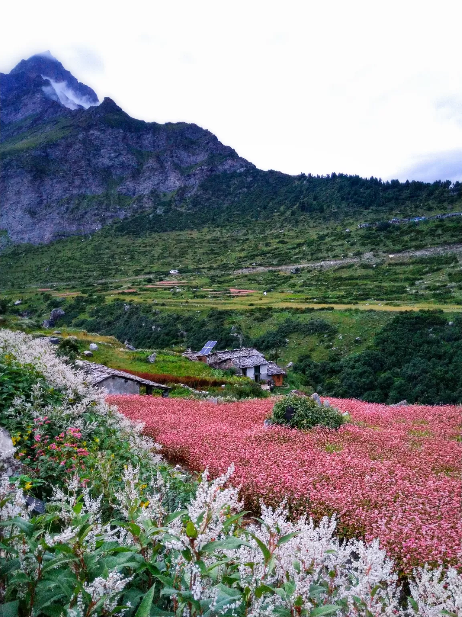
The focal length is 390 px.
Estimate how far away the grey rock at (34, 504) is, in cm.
473.4
